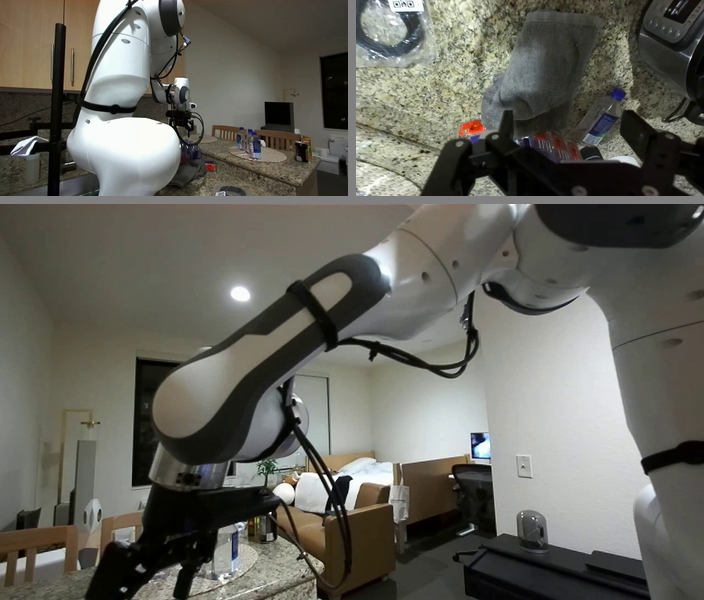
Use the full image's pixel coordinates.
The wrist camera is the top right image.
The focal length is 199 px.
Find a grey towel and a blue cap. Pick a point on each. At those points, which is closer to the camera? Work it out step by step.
Grey towel: pixel (543, 65), depth ≈ 39.7 cm
Blue cap: pixel (618, 94), depth ≈ 48.1 cm
Compare the depths: 39.7 < 48.1
Closer: grey towel
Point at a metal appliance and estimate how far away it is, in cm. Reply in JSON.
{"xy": [666, 59], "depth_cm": 34.2}
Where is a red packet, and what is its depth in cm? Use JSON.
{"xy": [471, 128], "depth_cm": 49.3}
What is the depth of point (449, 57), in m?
0.431
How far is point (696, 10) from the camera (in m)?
0.272
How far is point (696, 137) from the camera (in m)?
0.676
